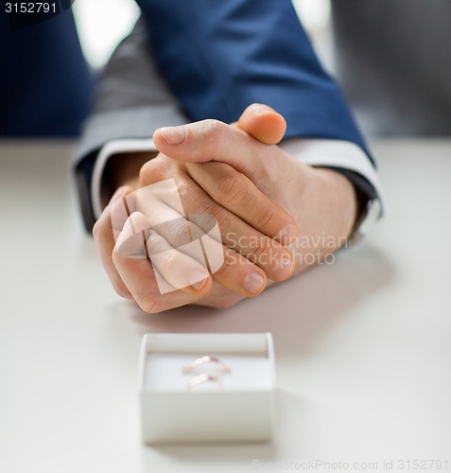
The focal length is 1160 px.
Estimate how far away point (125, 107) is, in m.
0.798
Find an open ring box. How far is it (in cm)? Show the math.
Position in the image: (206, 387)
Opposite edges: (138, 390), (273, 384)
Apparent span = sqrt((273 - 138)^2 + (390 - 384)^2) = 135 px
Actual span ≈ 6.6 cm
Distance = focal length * actual span / apparent span = 1160 * 6.6 / 135 = 56.7 cm
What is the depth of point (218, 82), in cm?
79.0
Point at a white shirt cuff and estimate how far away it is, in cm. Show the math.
Position in the image: (336, 159)
Opposite edges: (283, 141), (383, 189)
Apparent span = sqrt((383 - 283)^2 + (189 - 141)^2) = 111 px
Actual span ≈ 7.0 cm
Distance = focal length * actual span / apparent span = 1160 * 7.0 / 111 = 73.2 cm
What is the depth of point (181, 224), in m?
0.637
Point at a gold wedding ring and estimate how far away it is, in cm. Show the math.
Position in the image: (206, 360)
Opposite edges: (182, 369), (227, 365)
Apparent span = sqrt((227 - 182)^2 + (369 - 365)^2) = 45 px
Actual span ≈ 2.2 cm
Distance = focal length * actual span / apparent span = 1160 * 2.2 / 45 = 56.7 cm
